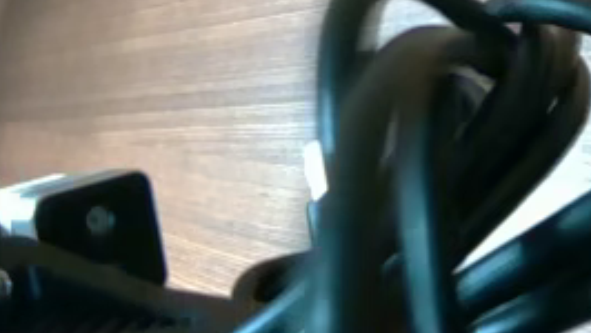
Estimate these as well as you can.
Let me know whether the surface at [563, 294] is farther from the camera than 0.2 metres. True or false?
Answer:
false
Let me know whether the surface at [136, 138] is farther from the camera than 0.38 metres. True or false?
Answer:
true
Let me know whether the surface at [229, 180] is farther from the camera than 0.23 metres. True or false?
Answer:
true
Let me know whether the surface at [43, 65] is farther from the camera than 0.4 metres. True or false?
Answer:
true
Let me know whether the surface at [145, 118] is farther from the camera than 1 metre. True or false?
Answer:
false
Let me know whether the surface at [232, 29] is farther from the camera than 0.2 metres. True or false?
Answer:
true
